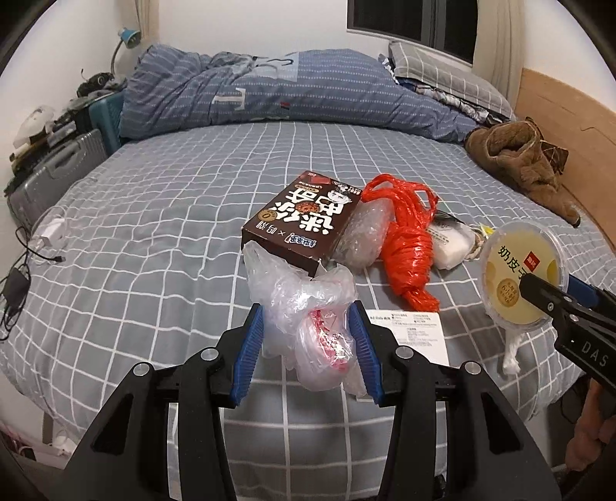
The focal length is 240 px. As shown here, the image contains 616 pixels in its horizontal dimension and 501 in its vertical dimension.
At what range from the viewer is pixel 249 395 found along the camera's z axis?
159 mm

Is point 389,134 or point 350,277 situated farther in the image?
point 389,134

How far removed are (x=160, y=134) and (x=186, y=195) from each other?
621 millimetres

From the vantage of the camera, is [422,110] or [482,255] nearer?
[482,255]

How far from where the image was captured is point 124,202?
1.204ft

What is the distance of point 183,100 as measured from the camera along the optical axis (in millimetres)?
655

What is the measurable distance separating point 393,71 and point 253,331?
1.067m

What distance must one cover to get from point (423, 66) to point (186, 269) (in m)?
1.077

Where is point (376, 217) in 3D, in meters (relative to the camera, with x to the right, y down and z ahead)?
(0.077, -0.039, 0.248)

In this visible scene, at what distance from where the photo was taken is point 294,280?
0.386 feet

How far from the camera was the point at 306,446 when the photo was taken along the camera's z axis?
136 mm

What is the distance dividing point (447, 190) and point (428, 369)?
489 mm

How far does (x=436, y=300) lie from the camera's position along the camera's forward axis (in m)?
0.213

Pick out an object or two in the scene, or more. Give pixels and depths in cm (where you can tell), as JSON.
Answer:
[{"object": "blue duvet", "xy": [270, 93], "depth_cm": 67.7}, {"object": "red plastic bag", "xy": [410, 243], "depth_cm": 23.2}, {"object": "paper slip", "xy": [408, 332], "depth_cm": 17.0}, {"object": "suitcase", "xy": [50, 174]}, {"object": "brown snack box", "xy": [304, 222], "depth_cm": 25.1}, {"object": "crumpled clear plastic bag", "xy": [308, 308]}]

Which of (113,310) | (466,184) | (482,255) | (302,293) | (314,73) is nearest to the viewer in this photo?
(302,293)

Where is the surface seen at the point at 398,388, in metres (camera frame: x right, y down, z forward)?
(0.029, 0.042, 0.060)

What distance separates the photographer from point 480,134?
588 mm

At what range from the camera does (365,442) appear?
0.453ft
